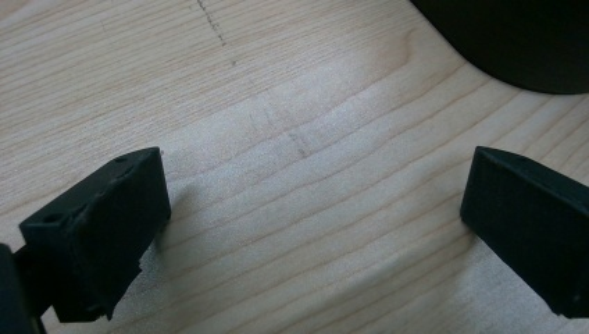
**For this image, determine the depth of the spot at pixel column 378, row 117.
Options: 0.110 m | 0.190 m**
0.110 m

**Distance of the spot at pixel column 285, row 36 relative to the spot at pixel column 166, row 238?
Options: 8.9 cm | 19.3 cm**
8.9 cm

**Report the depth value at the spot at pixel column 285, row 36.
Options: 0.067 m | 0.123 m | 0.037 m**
0.123 m

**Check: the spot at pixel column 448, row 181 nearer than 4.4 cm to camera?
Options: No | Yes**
No

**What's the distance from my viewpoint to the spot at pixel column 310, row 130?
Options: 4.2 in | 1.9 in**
4.2 in

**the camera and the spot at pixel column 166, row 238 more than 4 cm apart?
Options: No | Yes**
Yes

